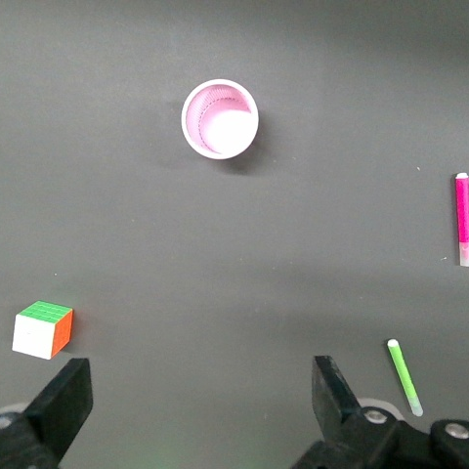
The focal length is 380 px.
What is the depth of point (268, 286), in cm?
57.2
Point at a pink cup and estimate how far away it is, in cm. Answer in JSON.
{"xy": [221, 117], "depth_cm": 52.4}
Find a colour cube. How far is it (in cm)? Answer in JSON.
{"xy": [43, 329], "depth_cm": 55.0}
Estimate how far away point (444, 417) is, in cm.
59.0
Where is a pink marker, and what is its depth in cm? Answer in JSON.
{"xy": [465, 220], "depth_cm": 52.2}
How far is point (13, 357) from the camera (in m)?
0.63
